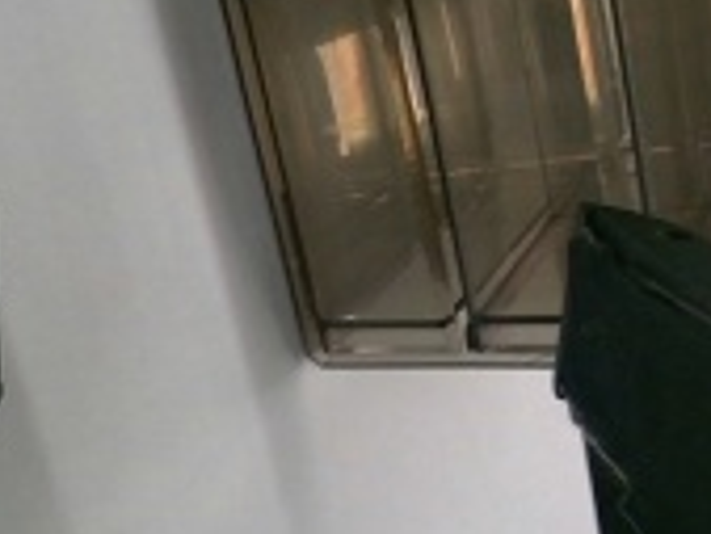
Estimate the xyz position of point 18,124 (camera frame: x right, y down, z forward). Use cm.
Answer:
(-5.1, -2.2, 13.3)

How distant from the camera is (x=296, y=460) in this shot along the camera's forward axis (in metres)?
0.20

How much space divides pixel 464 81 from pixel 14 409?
0.10 m

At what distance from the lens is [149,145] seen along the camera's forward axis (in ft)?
0.52

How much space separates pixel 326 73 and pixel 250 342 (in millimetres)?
55

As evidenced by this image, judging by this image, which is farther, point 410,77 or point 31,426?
point 410,77

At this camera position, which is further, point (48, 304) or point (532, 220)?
point (532, 220)

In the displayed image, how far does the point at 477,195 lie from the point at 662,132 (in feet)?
0.11

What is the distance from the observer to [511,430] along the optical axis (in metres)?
0.31

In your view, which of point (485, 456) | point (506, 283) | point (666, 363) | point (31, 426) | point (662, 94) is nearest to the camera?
point (666, 363)

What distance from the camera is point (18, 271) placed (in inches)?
5.19

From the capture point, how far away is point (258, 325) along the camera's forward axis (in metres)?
0.19

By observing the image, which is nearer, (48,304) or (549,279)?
(48,304)

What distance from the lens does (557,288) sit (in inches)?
6.92

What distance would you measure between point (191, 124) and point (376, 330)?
5.7 cm

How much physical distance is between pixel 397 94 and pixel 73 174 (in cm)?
6.4

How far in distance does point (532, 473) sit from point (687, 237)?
0.793ft

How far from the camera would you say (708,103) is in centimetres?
15.5

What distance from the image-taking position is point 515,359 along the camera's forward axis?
0.18 meters

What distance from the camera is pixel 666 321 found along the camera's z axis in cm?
8.7

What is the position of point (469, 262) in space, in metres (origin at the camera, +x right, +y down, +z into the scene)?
(0.021, -0.001, 0.181)

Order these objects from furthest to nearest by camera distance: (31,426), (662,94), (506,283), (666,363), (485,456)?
(485,456)
(506,283)
(662,94)
(31,426)
(666,363)

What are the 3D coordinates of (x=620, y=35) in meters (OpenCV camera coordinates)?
(0.042, -0.038, 0.156)
